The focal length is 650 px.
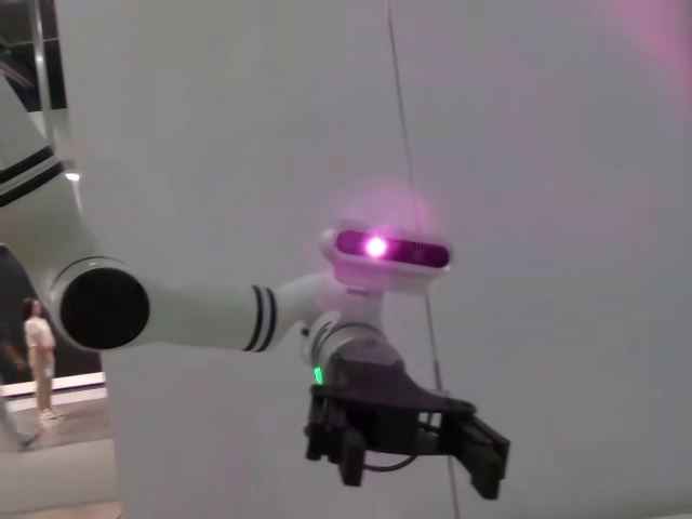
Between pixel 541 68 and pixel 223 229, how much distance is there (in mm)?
422

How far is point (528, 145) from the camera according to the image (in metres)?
0.785

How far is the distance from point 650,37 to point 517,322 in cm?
37.7

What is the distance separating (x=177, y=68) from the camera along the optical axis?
76.5 centimetres

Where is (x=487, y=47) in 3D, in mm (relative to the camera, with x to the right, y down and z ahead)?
(158, -254, 779)

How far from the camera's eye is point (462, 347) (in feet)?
2.587

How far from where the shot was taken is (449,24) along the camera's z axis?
775mm

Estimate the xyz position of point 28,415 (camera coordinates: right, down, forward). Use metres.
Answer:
(-1.678, 0.796, 3.414)

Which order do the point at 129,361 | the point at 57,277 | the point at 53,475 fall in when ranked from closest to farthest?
the point at 57,277 < the point at 129,361 < the point at 53,475

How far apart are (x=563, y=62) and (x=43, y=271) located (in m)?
0.621

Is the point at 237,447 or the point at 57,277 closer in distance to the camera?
the point at 57,277

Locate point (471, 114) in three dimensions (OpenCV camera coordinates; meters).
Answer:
(0.141, -0.176, 0.780)

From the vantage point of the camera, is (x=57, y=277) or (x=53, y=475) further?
(x=53, y=475)

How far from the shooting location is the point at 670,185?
0.795m

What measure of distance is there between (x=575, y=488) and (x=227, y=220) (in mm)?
526

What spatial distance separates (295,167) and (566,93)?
0.334 metres

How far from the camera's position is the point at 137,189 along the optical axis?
2.513 ft

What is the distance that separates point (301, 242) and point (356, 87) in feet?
0.639

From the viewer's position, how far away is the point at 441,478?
2.580 feet

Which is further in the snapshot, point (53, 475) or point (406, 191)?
point (53, 475)

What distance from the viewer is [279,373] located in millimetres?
767

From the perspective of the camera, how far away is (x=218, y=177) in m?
0.769

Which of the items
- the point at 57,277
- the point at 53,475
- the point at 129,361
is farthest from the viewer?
the point at 53,475
